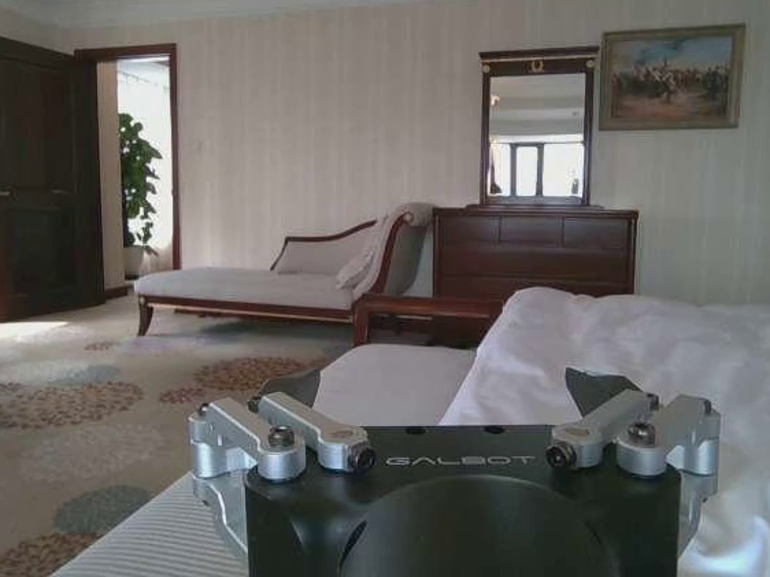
[request] the depth at the framed painting at x=666, y=77, in metres?
[reply] 3.33 m
[request] Would a 0.6 m slot accommodate the framed painting at x=666, y=77 widthwise? Write 1 for yes and 0 for no.
[reply] 0
